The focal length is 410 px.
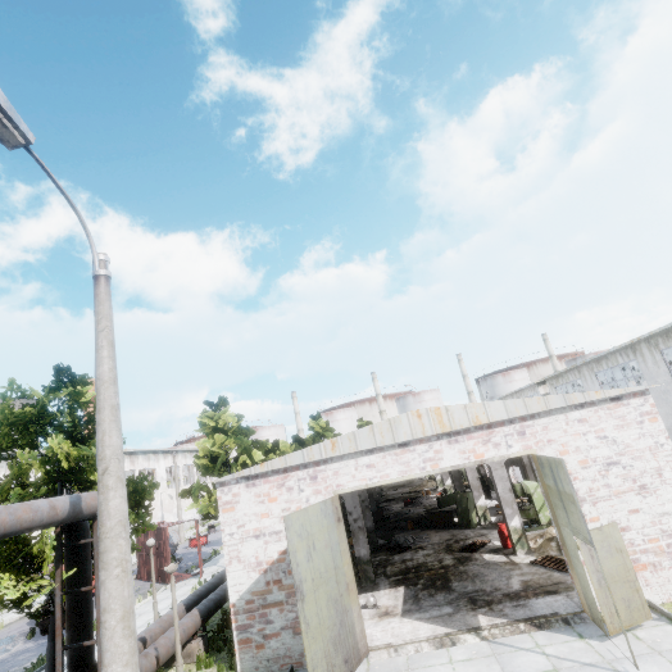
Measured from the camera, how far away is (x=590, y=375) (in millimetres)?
33088

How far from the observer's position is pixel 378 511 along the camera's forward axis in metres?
29.6

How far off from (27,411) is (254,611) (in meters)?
8.58

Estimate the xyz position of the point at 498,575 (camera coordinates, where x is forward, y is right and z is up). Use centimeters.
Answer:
(1412, 550, -816)

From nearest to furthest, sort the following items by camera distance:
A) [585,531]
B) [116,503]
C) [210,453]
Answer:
[116,503] < [585,531] < [210,453]

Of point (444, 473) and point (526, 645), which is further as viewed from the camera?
point (444, 473)

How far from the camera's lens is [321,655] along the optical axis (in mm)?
8924

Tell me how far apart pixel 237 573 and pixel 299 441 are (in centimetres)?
3088

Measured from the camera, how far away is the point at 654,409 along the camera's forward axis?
11.4m

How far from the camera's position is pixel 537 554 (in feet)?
50.2

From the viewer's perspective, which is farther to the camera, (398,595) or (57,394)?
(398,595)

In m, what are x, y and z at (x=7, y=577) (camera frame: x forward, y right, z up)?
(9.61, -7.77, -5.73)

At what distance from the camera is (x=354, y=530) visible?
54.1ft

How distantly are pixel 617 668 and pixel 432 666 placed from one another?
3.74 metres

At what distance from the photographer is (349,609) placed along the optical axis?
1043cm

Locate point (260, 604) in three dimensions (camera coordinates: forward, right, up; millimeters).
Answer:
(11251, -2058, -7370)

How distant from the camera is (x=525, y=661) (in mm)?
9052

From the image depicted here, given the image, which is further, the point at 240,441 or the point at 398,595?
the point at 240,441

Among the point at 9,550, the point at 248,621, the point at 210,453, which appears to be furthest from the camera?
the point at 210,453

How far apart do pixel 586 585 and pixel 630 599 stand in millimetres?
897

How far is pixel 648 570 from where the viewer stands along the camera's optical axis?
10.5 meters

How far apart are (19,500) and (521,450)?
524 inches

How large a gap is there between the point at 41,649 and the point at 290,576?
45.2 ft
